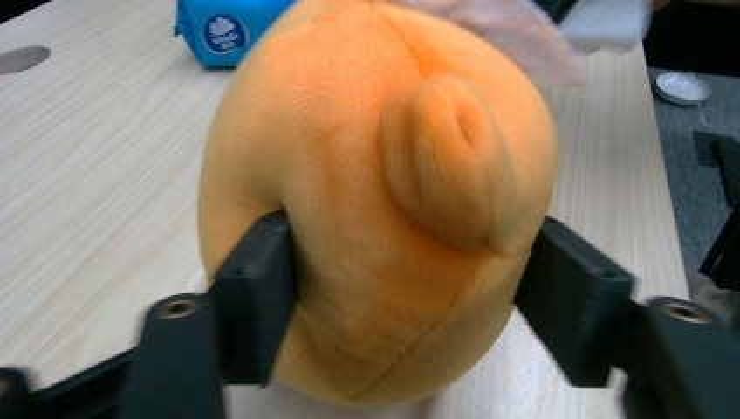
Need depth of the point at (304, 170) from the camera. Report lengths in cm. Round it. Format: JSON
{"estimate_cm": 8}
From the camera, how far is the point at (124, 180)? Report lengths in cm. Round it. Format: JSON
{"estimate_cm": 24}
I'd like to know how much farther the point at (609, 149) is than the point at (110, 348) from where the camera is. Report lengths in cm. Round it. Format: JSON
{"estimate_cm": 7}
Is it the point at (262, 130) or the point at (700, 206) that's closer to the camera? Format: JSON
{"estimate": "point at (262, 130)"}
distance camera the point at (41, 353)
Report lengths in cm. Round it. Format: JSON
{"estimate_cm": 17}
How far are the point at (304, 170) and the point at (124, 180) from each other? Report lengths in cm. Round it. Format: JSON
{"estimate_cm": 21}
